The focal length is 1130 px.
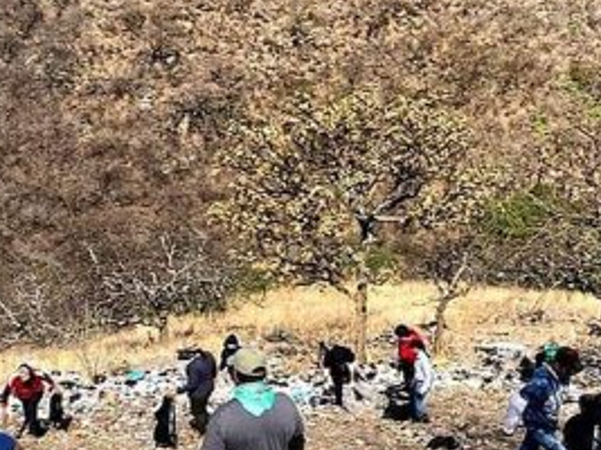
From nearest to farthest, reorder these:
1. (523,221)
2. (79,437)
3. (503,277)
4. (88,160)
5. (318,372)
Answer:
(79,437) < (318,372) < (523,221) < (503,277) < (88,160)

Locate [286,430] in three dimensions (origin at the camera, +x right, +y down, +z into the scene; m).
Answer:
(-0.08, 1.21, 6.59)

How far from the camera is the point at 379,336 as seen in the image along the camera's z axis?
21.6 meters

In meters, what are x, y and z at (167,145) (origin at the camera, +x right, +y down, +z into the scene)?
(-4.04, -2.44, 35.03)

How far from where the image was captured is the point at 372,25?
38389 mm

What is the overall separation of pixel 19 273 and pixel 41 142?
5.57 metres

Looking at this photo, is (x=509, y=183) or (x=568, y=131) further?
(x=568, y=131)

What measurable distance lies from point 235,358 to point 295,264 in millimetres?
12893

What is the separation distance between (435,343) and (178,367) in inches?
173

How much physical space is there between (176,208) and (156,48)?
6980 millimetres

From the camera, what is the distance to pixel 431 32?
38252mm

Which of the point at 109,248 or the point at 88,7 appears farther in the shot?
the point at 88,7

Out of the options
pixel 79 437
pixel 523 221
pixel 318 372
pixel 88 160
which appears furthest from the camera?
pixel 88 160

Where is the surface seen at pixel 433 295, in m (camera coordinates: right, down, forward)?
(3.14, 1.68, 26.44)

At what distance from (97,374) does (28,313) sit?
9780mm

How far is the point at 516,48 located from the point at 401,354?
86.8 feet

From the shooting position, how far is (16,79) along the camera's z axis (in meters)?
36.1

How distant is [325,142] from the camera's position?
1906cm

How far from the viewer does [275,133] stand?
18.8 m

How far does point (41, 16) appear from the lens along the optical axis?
38153mm

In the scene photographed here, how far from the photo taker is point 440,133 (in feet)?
63.5

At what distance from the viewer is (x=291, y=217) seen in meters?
19.1
